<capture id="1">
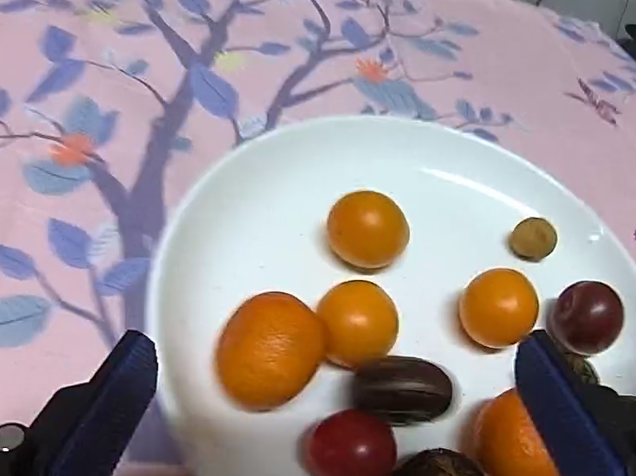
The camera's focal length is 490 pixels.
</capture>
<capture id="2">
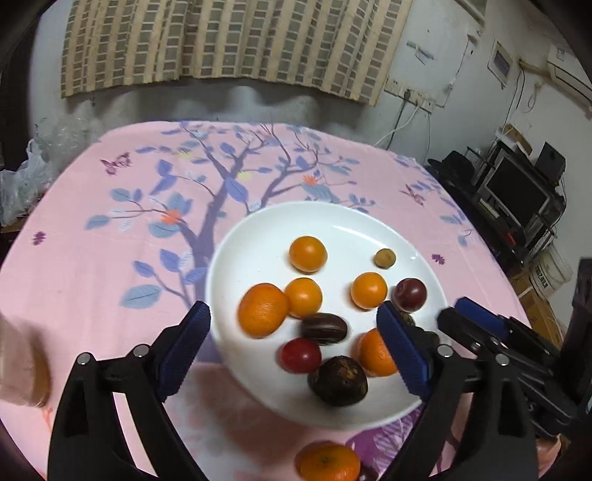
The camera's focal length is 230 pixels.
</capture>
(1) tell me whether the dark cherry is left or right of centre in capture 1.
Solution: Right.
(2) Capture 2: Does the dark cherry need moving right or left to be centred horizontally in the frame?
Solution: Left.
